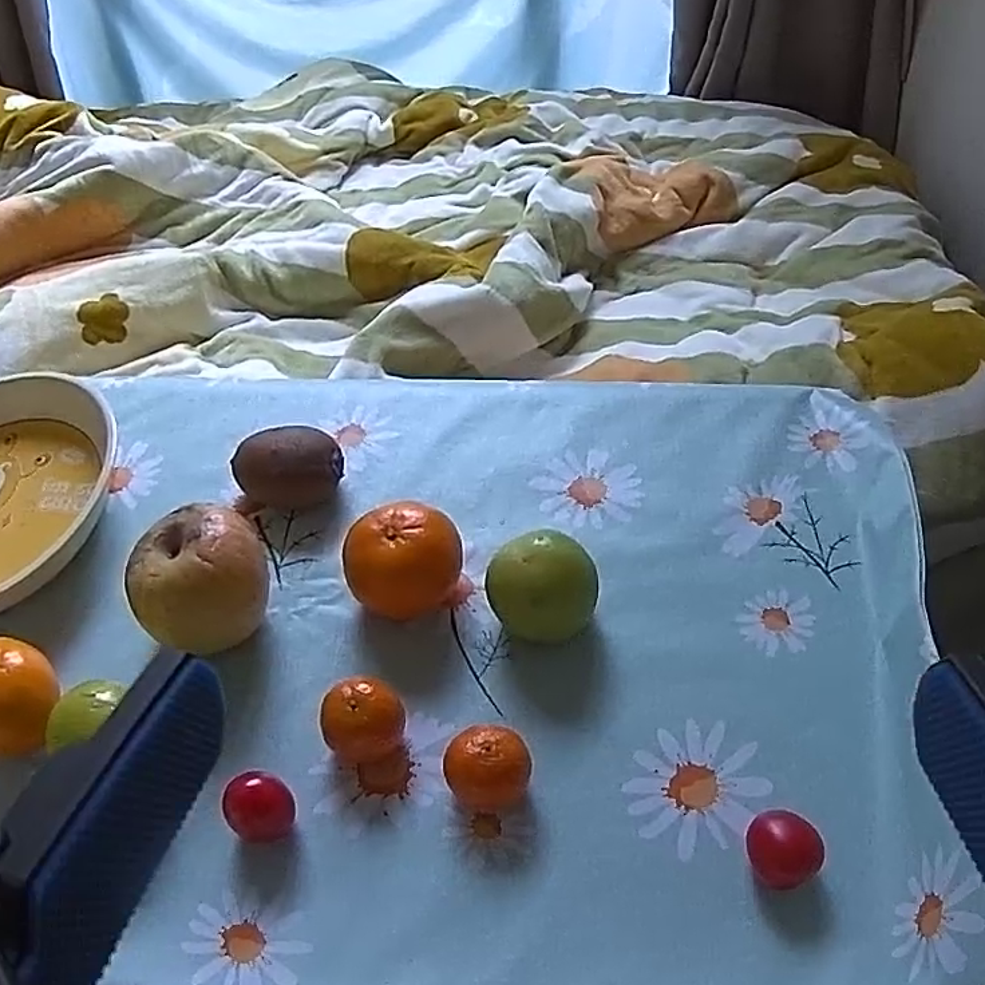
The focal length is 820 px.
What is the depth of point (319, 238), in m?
0.915
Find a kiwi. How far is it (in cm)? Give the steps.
Location: (289, 467)
Edge pixels: (287, 426), (287, 510)
Size in pixels = 510 - 426 = 84 px
Actual size ~ 4.6 cm
Distance = focal length * actual size / size in pixels = 820 * 4.6 / 84 = 44.9 cm
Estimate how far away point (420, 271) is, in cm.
89.3
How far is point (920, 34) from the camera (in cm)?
126.4
